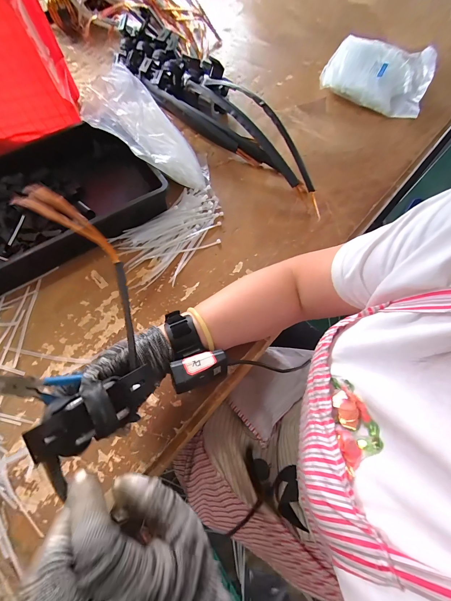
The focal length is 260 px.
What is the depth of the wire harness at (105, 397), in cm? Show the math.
Edge pixels: (46, 187), (62, 499)
Actual size ≈ 29.8 cm
Apparent size = √((62 − 46)² + (499 − 187)²) = 312 px
Depth = focal length × actual size / apparent size = 260 × 29.8 / 312 = 24.8 cm
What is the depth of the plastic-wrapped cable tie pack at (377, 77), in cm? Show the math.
Edge pixels: (333, 53), (426, 91)
Actual size ≈ 23.8 cm
Apparent size = √((426 − 333)² + (91 − 53)²) = 100 px
Depth = focal length × actual size / apparent size = 260 × 23.8 / 100 = 61.9 cm
